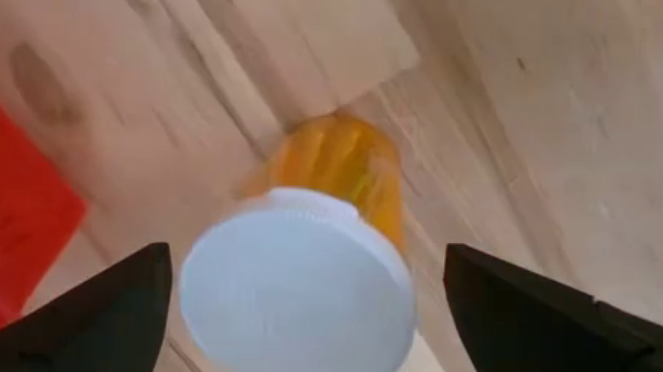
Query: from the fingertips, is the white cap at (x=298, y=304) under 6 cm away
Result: Yep.
